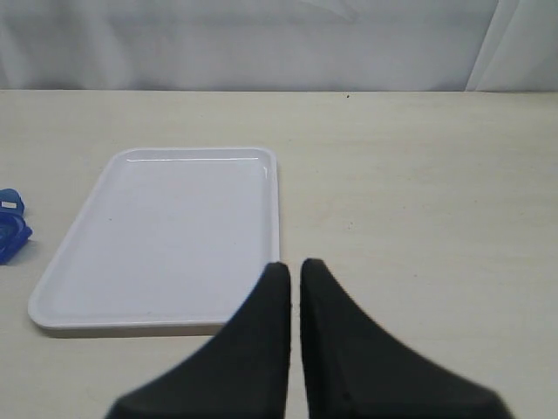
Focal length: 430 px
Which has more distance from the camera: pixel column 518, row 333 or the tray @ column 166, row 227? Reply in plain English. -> I'd go with the tray @ column 166, row 227.
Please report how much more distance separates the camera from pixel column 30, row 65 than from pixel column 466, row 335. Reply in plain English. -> I'd say 14.0 inches.
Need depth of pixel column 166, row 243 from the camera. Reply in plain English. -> About 16.4 inches from the camera.
